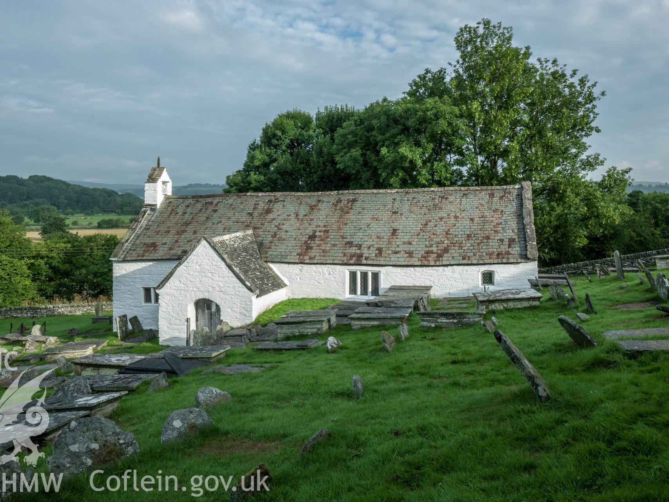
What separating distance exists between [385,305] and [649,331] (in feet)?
34.4

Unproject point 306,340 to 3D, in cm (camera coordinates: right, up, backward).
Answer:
(-110, -344, -1790)

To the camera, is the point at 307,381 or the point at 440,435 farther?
the point at 307,381

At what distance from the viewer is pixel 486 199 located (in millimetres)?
29487

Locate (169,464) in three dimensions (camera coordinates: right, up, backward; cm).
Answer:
(-270, -348, -752)

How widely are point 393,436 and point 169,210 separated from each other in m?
30.3

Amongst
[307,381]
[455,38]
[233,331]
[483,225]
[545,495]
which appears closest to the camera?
[545,495]

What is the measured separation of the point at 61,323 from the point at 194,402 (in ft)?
108

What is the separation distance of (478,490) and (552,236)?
115ft

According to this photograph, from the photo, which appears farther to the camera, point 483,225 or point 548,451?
point 483,225

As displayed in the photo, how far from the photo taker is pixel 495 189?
29.9m

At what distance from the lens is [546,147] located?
37.3 meters

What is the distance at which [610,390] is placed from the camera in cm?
752

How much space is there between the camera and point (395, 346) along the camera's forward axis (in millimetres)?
14419

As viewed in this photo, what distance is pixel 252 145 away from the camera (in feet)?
177

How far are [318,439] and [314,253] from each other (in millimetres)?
21281

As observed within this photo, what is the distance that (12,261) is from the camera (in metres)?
49.8

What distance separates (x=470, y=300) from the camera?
77.4ft

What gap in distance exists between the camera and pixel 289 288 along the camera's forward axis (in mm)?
28829

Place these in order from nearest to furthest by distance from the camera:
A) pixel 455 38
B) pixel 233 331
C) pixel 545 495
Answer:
pixel 545 495, pixel 233 331, pixel 455 38

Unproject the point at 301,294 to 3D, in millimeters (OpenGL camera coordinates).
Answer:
(-2021, -2669, -28598)

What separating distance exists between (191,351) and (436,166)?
2533 centimetres
